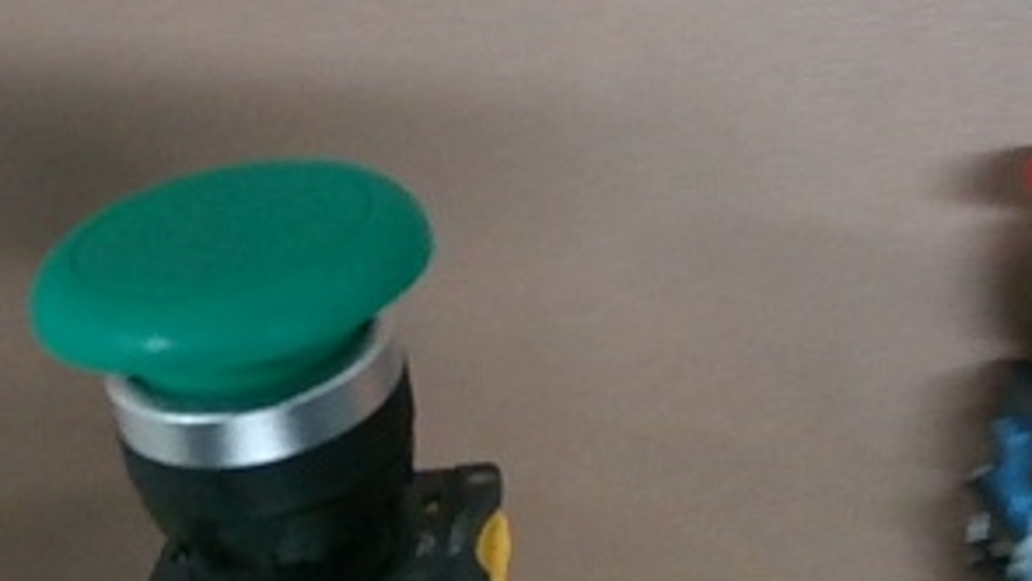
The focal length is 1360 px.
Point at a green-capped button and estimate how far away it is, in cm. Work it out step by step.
Location: (215, 288)
Endpoints: (40, 331), (432, 244)
Size in the image = √((432 − 40)² + (331 − 244)²) = 402 px
Physical size ≈ 3.6 cm
Distance from the camera = focal length × physical size ÷ size in the image = 1360 × 3.6 ÷ 402 = 12.2 cm
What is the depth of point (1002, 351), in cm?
22.1
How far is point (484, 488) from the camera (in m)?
0.14
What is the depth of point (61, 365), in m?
0.24
